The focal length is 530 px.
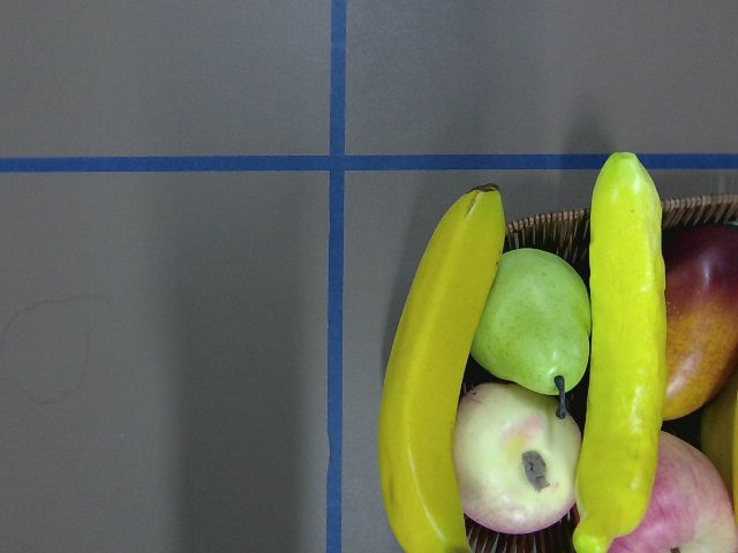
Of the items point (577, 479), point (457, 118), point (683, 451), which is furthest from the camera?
point (457, 118)

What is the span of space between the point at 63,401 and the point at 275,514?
0.165 metres

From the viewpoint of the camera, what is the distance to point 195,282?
36.2cm

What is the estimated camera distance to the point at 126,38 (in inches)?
14.29

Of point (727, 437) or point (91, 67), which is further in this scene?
point (91, 67)

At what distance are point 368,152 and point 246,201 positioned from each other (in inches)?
3.50

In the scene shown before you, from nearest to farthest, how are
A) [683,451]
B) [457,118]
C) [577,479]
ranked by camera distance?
1. [577,479]
2. [683,451]
3. [457,118]

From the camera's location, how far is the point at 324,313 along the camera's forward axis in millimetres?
360

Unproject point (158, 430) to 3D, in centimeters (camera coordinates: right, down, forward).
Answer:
(-14.4, 10.7, 36.4)

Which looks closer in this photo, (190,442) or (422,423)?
(422,423)

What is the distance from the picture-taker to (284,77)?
359mm

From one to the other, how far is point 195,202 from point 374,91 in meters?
0.142

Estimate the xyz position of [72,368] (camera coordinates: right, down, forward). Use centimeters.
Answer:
(-20.5, 6.5, 36.6)

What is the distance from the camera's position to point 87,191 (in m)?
0.365

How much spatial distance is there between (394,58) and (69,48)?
0.224 metres

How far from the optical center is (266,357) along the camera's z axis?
361mm

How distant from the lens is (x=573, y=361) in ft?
0.869

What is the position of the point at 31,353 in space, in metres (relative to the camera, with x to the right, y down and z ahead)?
(-0.233, 0.054, 0.367)

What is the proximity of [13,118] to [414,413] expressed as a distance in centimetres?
33.6

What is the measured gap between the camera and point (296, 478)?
0.361 m

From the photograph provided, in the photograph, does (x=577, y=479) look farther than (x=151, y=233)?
No

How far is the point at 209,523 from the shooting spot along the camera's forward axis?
363 mm

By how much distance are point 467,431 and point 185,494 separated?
205 mm
